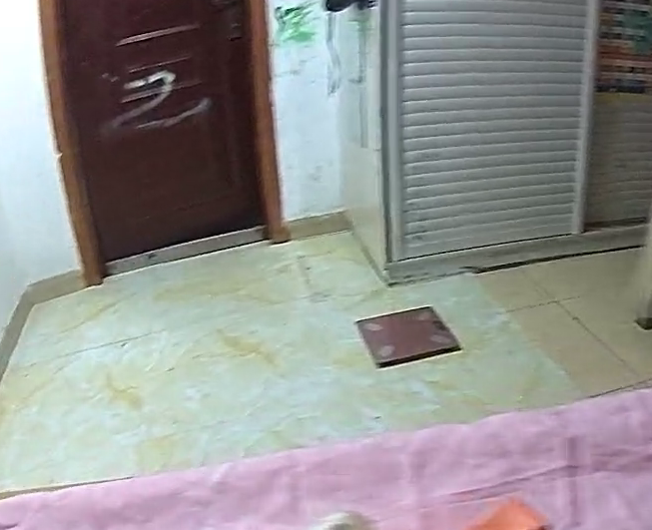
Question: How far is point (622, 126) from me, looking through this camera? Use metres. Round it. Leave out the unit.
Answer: 2.1

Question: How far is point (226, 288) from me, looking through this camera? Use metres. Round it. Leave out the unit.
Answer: 2.2

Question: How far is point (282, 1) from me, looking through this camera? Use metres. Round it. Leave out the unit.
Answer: 2.2

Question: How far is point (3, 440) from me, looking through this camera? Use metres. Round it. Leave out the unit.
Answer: 1.6

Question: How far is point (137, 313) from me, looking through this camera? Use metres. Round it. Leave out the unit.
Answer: 2.2

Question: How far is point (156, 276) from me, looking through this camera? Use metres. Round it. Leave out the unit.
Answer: 2.4

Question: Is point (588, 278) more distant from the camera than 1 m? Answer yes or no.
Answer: Yes

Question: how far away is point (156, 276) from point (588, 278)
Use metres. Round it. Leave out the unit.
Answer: 1.6

